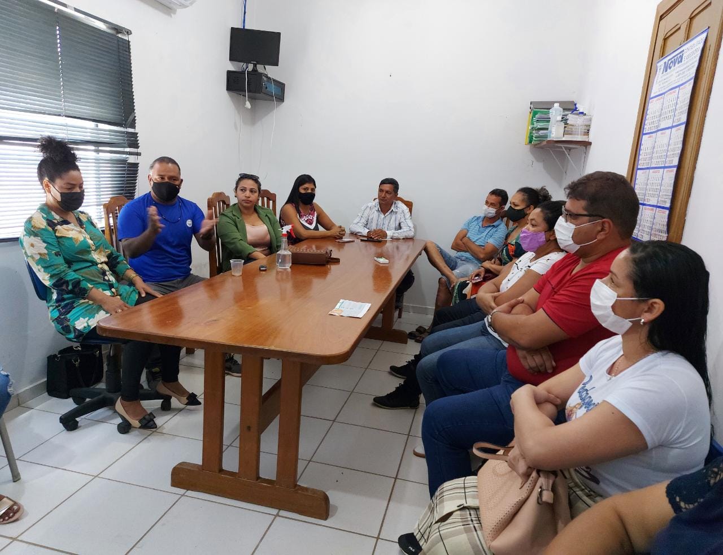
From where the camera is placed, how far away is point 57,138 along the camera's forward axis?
101 inches

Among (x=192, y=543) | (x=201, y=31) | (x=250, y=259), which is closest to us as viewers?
(x=192, y=543)

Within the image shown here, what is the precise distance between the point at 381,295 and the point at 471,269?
1.82 meters

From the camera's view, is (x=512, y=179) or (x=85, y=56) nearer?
(x=85, y=56)

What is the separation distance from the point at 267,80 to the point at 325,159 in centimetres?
88

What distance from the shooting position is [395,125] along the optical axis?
4395 millimetres

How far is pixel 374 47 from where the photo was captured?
432 cm

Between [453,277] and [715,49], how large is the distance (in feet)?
7.57

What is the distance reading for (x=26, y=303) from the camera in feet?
8.20

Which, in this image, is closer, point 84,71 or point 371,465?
point 371,465

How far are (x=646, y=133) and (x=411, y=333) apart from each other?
2.30 meters

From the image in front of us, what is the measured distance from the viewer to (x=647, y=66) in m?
2.30

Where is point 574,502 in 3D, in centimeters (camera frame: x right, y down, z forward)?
(52, 55, 113)

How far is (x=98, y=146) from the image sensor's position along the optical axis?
282cm

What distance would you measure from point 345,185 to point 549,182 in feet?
6.19

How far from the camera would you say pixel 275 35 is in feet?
13.5

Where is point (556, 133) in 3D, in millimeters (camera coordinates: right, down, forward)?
(1491, -1098, 3580)

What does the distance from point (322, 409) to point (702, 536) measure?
2.07m

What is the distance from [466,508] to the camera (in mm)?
1215

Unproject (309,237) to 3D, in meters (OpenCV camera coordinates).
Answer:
(-0.43, -0.33, 3.89)

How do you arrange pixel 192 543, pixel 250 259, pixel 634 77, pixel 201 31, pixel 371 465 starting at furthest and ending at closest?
pixel 201 31
pixel 250 259
pixel 634 77
pixel 371 465
pixel 192 543

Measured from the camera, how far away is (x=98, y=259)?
2.42m
